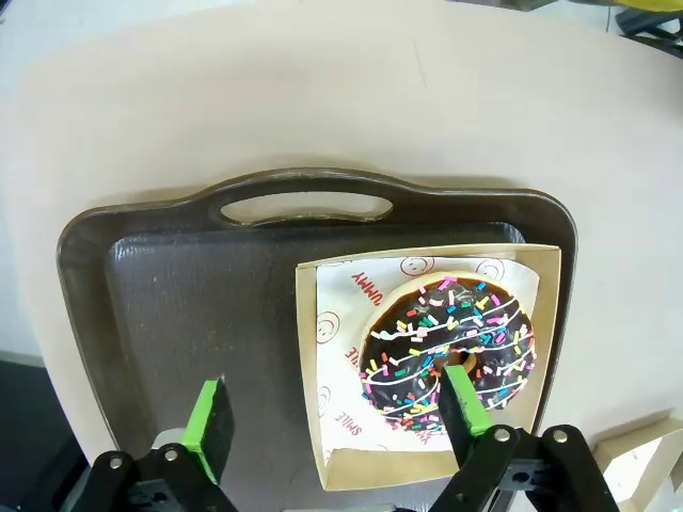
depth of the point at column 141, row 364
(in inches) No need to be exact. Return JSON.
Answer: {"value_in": 9}
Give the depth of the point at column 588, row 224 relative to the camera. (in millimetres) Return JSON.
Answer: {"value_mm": 207}
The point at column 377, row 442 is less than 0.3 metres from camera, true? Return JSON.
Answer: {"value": true}
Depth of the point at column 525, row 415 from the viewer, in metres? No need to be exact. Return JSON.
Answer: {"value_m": 0.20}
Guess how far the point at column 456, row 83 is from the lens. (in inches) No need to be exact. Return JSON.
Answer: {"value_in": 7}
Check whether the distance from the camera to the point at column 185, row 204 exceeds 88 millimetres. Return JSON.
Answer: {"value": true}
